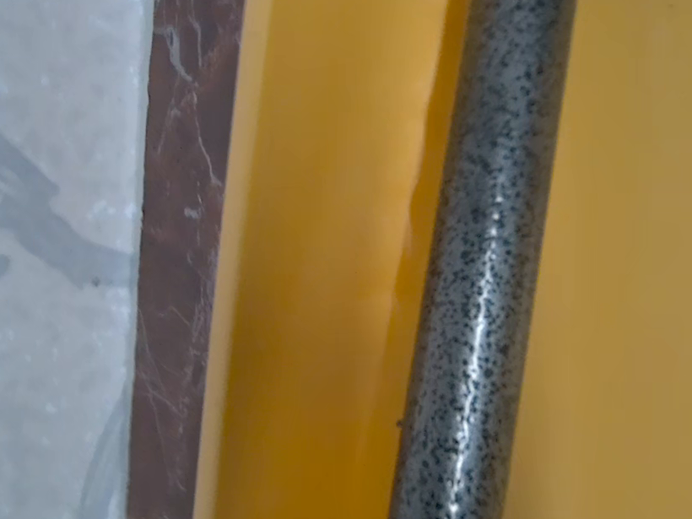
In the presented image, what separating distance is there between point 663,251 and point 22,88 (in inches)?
10.49

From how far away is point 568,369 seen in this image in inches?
5.43

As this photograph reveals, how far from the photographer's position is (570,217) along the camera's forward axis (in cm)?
13.8

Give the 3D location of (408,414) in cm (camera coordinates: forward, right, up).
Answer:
(10.7, 1.2, -2.8)

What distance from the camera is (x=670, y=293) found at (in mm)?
124

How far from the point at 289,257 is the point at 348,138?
28 millimetres

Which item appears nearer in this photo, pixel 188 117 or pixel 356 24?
pixel 356 24

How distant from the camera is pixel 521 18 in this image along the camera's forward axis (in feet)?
0.352

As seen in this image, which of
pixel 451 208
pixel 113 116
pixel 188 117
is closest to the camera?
pixel 451 208

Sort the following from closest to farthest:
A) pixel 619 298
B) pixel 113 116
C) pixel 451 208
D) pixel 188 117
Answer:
1. pixel 451 208
2. pixel 619 298
3. pixel 188 117
4. pixel 113 116

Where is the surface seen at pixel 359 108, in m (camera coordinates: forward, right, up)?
(0.126, 0.004, 0.031)

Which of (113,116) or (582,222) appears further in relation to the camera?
(113,116)

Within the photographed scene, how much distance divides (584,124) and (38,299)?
256mm

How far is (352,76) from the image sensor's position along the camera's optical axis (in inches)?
4.85

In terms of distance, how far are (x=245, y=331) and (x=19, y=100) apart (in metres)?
0.211

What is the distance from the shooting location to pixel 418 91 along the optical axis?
13.6 centimetres

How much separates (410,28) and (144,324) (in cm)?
19.0

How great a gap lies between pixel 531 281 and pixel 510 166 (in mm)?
21

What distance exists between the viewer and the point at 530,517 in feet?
0.472

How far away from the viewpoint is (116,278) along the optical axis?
307mm

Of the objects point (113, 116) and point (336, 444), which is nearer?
point (336, 444)

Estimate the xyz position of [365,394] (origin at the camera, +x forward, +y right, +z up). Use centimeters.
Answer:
(14.0, 0.5, -3.2)

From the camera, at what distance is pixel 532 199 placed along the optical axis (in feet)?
0.345
